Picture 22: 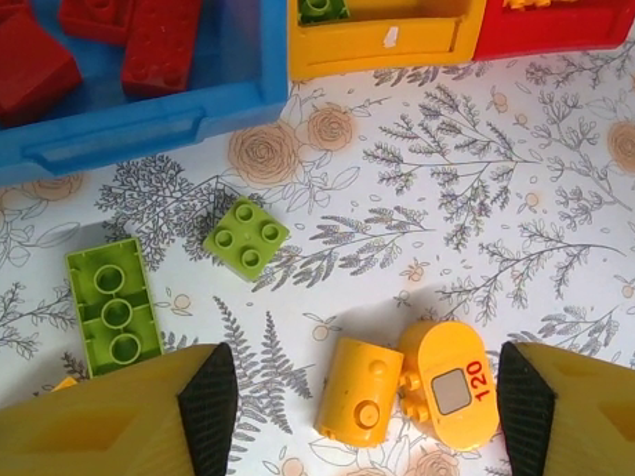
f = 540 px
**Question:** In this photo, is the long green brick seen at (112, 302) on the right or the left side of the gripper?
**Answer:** left

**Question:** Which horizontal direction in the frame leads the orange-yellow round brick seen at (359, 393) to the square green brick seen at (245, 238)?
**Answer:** left

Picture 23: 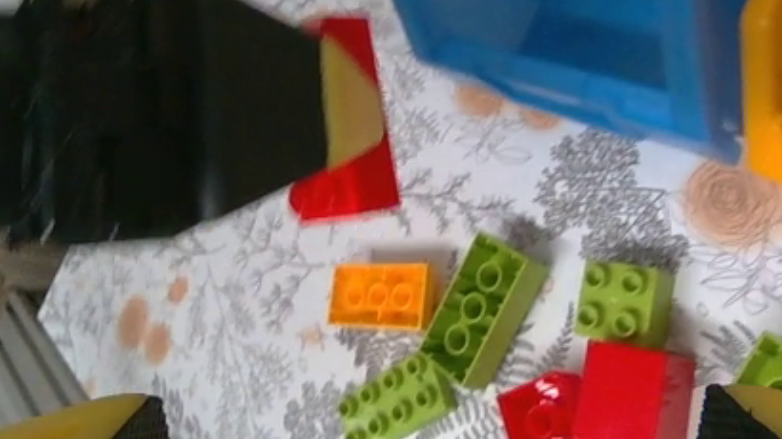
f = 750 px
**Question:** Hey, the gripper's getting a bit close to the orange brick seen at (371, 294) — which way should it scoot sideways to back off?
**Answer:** right

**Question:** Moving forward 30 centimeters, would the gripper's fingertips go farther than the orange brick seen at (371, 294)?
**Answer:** yes

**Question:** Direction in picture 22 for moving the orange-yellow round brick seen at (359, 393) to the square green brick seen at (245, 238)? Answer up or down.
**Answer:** up

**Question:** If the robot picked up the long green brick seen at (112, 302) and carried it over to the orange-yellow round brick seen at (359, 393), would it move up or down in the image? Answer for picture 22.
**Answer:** down

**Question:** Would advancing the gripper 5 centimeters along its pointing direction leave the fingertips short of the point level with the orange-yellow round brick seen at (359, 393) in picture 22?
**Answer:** yes

